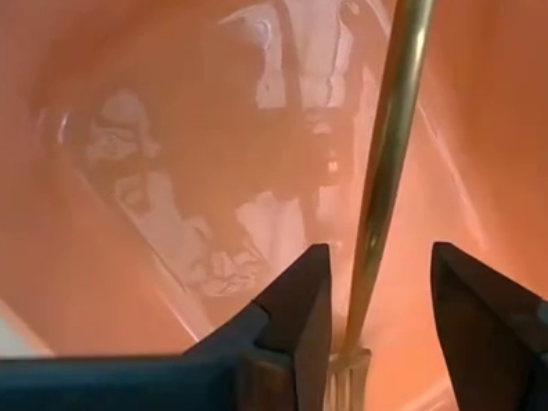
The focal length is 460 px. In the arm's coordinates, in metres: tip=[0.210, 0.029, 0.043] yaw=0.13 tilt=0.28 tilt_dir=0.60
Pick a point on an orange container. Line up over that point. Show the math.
Orange container: at (144, 115)
Where the gripper would land: (324, 211)
Error right in the picture: about -0.059 m
Error up in the picture: about 0.035 m
Picture right, in the arm's axes = (cos(yaw), sin(yaw)) = (cos(0.13), sin(0.13)) = (0.992, 0.130)
Picture up, in the arm's axes = (-sin(yaw), cos(yaw)) = (-0.130, 0.992)
Move = error right * picture right + error up * picture up = -0.059 * (0.992, 0.130) + 0.035 * (-0.130, 0.992) = (-0.063, 0.027) m
Target = tip + move = (0.210, 0.029) + (-0.063, 0.027) = (0.147, 0.056) m
Distance to move = sqrt((-0.063)^2 + 0.027^2) = 0.069 m
Lined up to begin with (within 0.02 m)? 0.069 >= 0.02, so no
